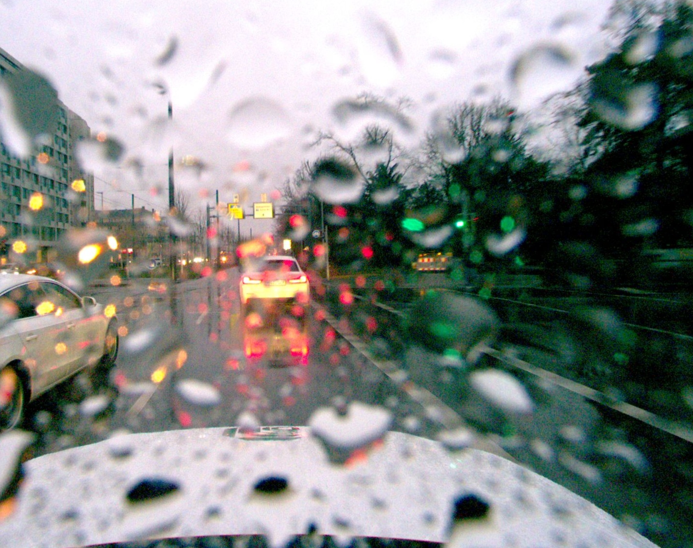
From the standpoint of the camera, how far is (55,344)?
4.37 m

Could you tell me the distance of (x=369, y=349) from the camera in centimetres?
746

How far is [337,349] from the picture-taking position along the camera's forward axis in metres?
11.5

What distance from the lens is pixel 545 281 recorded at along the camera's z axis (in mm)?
20814

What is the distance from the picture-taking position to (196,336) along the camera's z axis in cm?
2558

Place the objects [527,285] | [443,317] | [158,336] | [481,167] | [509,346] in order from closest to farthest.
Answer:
[509,346]
[527,285]
[158,336]
[443,317]
[481,167]

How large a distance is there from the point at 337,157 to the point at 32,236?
2088 inches

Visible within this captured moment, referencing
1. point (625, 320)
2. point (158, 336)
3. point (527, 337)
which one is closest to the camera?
point (527, 337)

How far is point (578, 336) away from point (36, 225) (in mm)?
81403

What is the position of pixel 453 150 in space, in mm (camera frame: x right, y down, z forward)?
(10512, -12792, 51534)

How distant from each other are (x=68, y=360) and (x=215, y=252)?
151 ft

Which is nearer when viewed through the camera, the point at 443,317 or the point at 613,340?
the point at 613,340

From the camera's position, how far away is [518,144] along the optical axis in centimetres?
5284

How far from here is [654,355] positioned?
7399 millimetres

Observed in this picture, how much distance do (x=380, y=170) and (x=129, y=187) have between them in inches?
994

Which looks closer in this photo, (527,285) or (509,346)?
(509,346)

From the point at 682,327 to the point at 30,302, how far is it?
34.0 feet

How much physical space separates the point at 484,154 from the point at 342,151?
1497cm

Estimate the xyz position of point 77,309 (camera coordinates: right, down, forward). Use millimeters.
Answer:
(-3199, 423, 5112)

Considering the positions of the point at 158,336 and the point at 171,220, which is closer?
the point at 158,336

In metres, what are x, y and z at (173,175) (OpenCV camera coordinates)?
(-11.18, -6.25, 28.42)

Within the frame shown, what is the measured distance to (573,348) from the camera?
7790 millimetres

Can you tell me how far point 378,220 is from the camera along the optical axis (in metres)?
45.4
